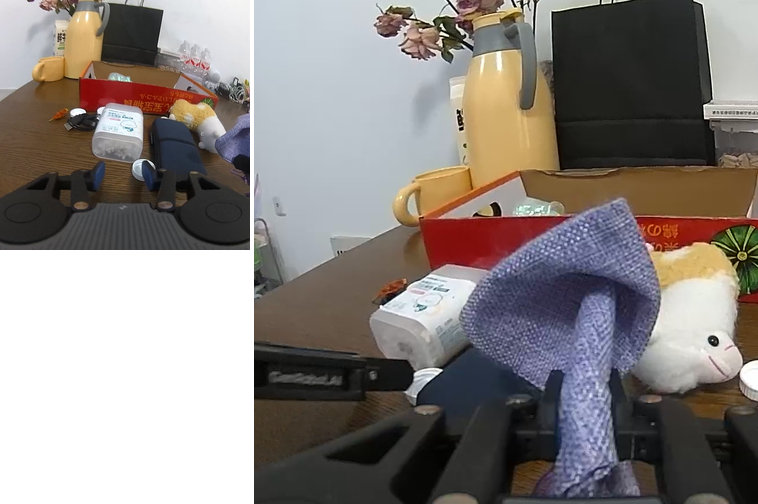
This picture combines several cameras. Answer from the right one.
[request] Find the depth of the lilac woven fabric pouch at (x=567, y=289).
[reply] I'd say 140 mm.
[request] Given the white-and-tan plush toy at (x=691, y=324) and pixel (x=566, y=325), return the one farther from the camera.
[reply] The white-and-tan plush toy at (x=691, y=324) lies farther out.
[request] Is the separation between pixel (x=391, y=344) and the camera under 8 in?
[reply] no
